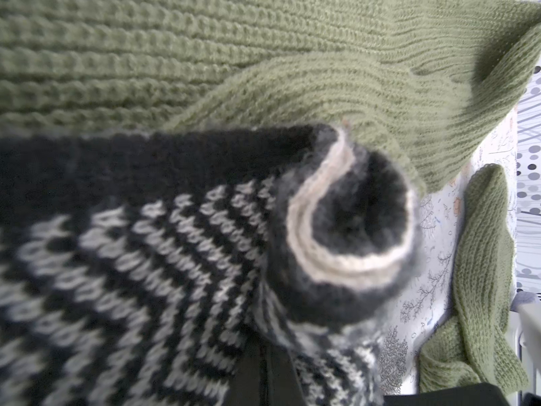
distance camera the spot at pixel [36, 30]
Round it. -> 0.05 m.
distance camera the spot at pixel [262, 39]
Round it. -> 0.09 m.
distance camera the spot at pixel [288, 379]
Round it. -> 0.06 m.
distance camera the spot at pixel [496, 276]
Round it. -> 0.24 m.
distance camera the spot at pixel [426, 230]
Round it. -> 0.20 m.
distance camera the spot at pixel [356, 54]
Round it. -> 0.13 m.
